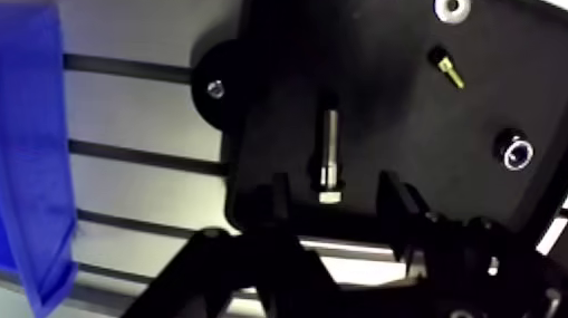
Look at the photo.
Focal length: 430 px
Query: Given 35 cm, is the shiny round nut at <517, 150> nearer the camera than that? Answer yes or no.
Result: yes
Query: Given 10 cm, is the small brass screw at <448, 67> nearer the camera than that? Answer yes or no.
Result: no
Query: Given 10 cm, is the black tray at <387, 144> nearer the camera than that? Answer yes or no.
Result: no
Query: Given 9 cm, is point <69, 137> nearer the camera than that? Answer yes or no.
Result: no
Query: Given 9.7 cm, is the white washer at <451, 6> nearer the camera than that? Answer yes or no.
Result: no
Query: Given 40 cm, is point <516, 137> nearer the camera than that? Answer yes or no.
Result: yes
